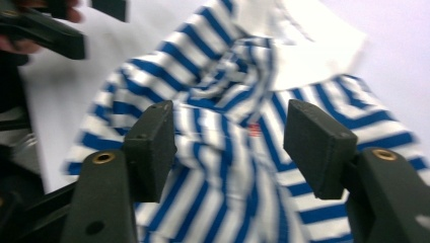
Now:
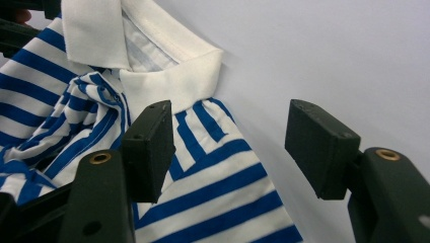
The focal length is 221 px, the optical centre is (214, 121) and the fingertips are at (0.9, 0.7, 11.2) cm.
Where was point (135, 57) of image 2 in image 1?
[272, 30]
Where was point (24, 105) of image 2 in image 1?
[192, 55]
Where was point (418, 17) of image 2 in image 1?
out of view
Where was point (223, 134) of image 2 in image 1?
[363, 105]
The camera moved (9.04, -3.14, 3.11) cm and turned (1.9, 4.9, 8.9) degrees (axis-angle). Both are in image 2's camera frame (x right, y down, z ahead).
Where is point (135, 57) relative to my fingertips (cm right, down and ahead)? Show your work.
In image 1: (272, 30)
Lens distortion: small
With the camera's turn undone = (272, 30) rotated by (-1.9, -4.9, -8.9) degrees = (238, 34)
Disparity in x = 238 - 135 = 103 px
Pixels from centre = 238 - 214 = 24 px
Depth = (focal length * move right - pixels from centre * move ahead) / disparity = (221 * 9.04 - 24 * 3.11) / 103 = (1997.84 - 74.64) / 103 = 1923.2 / 103 = 18.7 cm
Right of the camera = (x - centre x) * depth / focal length = (135 - 214) * 18.7 / 221 = -6.7 cm
Down from the camera = (y - centre y) * depth / focal length = (57 - 121) * 18.7 / 221 = -5.4 cm
From the fingertips = (right, down, depth) - fingertips = (-6.7, -5.4, 18.7) - (0.9, 0.7, 11.2) = (-7.6, -6.1, 7.5) cm
Would closing now pinch that exact spot? no
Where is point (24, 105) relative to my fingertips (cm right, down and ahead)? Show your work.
In image 1: (192, 55)
Lens distortion: small
With the camera's turn undone = (192, 55) rotated by (-1.9, -4.9, -8.9) degrees = (164, 68)
Disparity in x = 164 - 24 = 140 px
Pixels from centre = 164 - 214 = -50 px
Depth = (focal length * move right - pixels from centre * move ahead) / disparity = (221 * 9.04 - (-50) * 3.11) / 140 = (1997.84 - (-155.5)) / 140 = 2153.34 / 140 = 15.4 cm
Right of the camera ≈ -13.4 cm
Down from the camera ≈ -1.1 cm
From the fingertips = (right, down, depth) - fingertips = (-13.4, -1.1, 15.4) - (0.9, 0.7, 11.2) = (-14.3, -1.8, 4.2) cm
Would closing now pinch that exact spot? no
